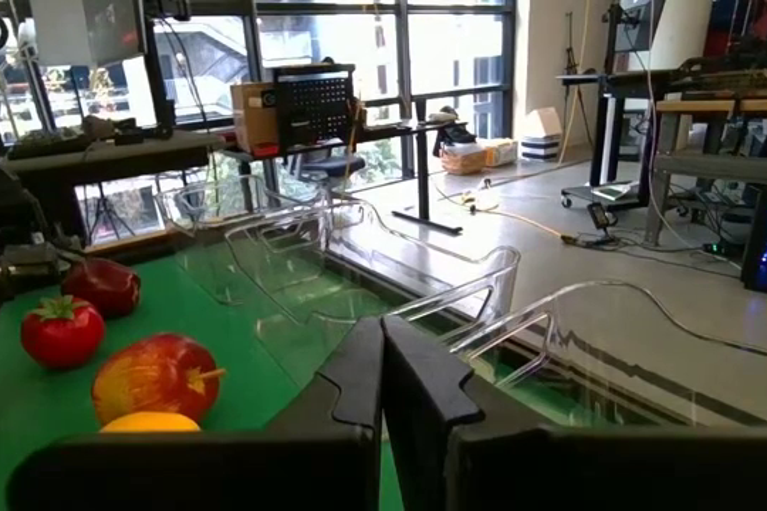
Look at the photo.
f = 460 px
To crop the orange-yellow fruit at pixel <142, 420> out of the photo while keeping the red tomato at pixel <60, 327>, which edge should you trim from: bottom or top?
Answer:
bottom
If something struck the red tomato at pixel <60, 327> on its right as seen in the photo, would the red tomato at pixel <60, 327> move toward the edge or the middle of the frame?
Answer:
the edge
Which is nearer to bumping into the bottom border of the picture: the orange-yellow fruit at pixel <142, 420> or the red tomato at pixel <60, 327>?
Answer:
the orange-yellow fruit
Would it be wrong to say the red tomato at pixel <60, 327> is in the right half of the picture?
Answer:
yes
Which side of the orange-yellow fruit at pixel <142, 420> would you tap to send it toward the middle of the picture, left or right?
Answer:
left
